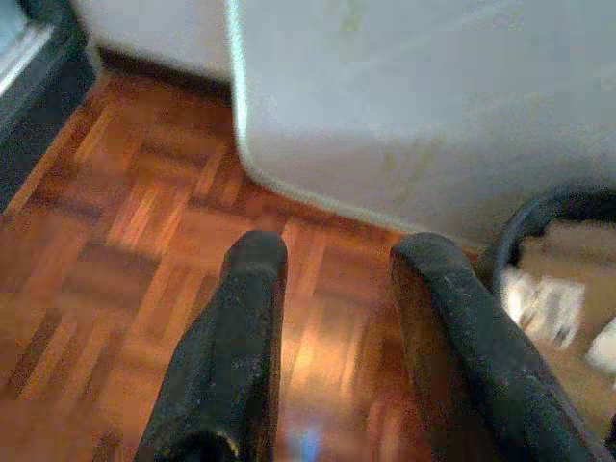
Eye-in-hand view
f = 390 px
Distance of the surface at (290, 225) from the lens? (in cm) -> 66.2 centimeters
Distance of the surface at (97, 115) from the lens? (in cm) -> 72.2 centimeters
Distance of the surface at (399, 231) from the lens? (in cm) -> 67.9 centimeters
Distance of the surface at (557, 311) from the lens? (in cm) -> 49.2 centimeters
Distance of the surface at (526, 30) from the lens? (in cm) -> 33.9 centimeters
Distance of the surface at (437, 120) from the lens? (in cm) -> 45.1 centimeters
